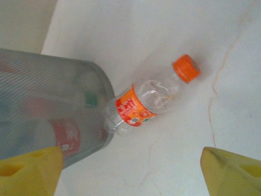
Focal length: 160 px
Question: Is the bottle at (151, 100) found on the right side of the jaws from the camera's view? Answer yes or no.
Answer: Yes.

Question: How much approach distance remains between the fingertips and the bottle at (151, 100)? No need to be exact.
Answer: Roughly 11 cm.

